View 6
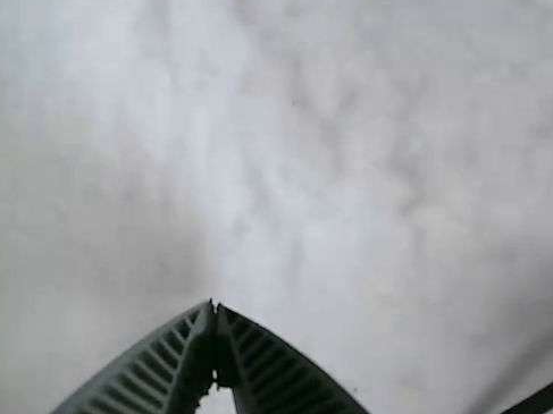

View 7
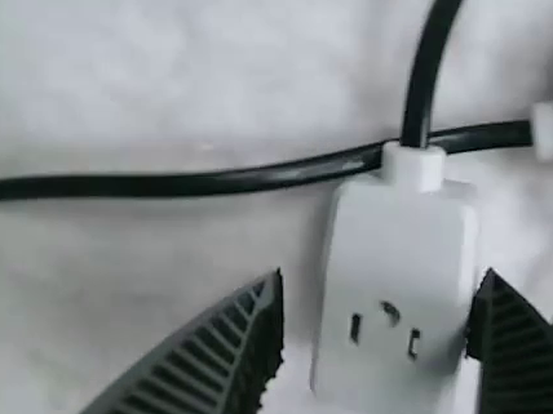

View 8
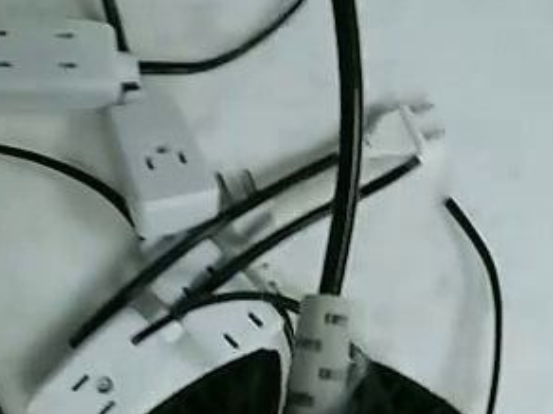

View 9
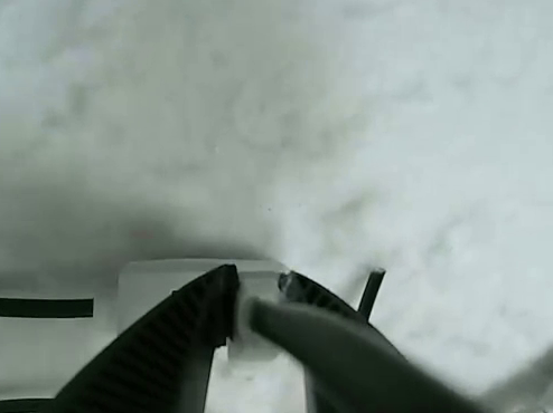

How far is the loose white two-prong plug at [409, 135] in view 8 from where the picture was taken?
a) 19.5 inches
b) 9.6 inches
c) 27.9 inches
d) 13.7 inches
d) 13.7 inches
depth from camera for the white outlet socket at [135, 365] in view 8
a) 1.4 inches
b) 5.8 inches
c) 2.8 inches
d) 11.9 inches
d) 11.9 inches
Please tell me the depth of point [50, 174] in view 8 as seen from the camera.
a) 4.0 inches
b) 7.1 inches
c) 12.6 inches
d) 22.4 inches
c) 12.6 inches
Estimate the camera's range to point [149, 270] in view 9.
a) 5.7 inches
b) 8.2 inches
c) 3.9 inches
a) 5.7 inches
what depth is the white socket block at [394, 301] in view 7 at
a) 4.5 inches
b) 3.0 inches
a) 4.5 inches
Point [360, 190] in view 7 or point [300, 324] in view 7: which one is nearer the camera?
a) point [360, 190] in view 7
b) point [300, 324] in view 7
a) point [360, 190] in view 7
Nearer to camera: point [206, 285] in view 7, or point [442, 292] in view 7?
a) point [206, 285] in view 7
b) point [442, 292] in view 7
b) point [442, 292] in view 7
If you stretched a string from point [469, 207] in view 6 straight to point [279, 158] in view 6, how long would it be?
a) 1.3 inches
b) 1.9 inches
b) 1.9 inches
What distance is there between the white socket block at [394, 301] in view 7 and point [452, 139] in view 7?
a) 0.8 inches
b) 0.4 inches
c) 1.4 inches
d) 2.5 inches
c) 1.4 inches
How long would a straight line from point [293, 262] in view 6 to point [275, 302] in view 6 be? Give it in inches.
0.5 inches
